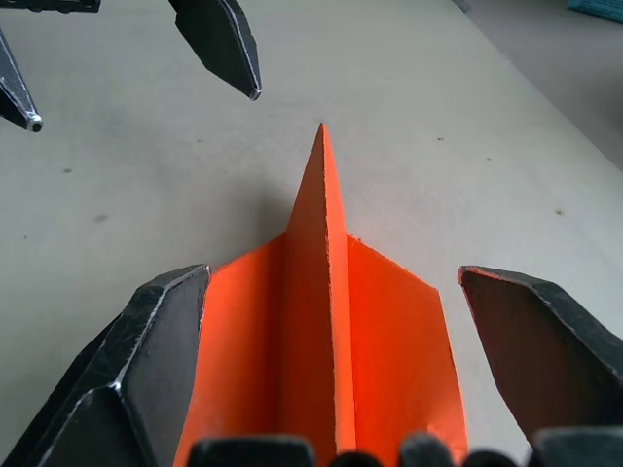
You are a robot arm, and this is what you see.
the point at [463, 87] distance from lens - 257mm
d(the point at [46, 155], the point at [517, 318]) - 210mm
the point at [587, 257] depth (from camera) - 185mm
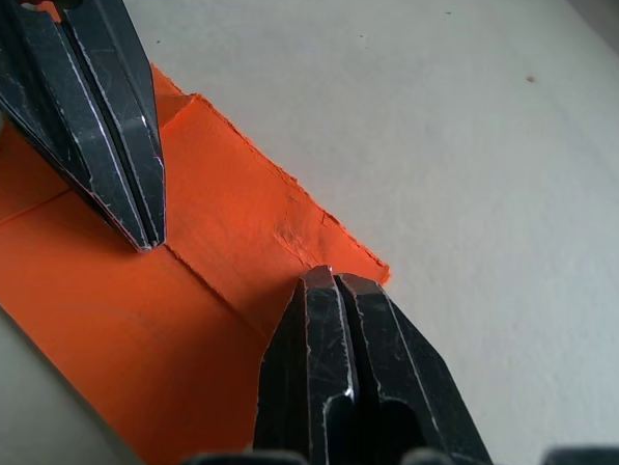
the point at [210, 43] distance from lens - 136mm
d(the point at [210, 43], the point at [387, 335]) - 115mm
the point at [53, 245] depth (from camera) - 97mm
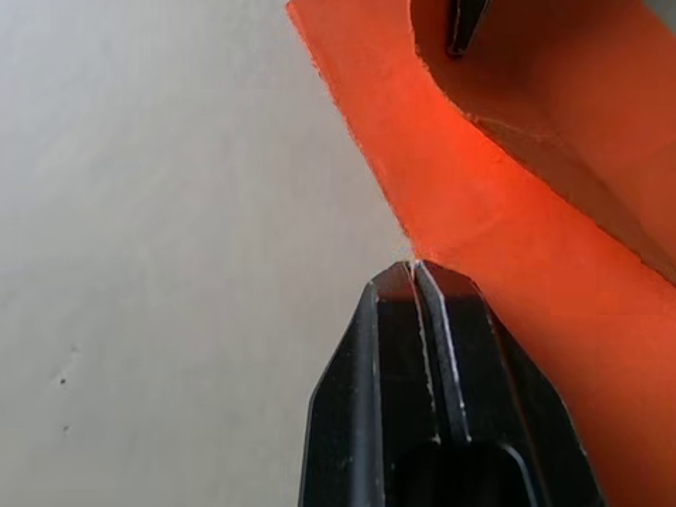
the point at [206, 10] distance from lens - 148mm
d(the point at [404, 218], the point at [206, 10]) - 83mm
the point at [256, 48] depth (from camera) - 139mm
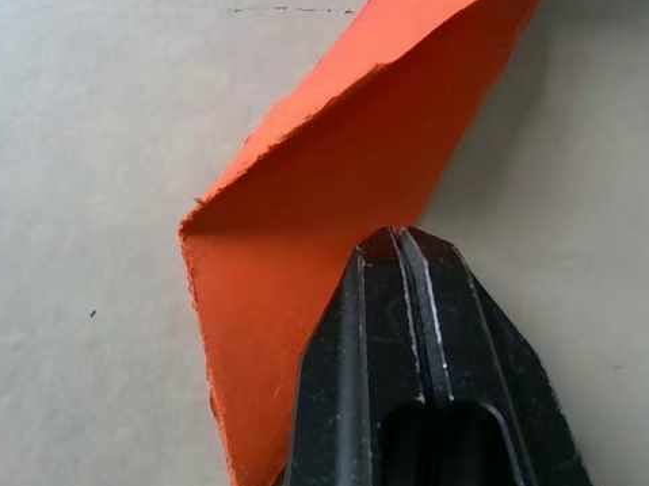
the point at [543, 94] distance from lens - 115mm
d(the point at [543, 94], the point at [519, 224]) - 34mm
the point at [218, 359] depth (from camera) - 93mm
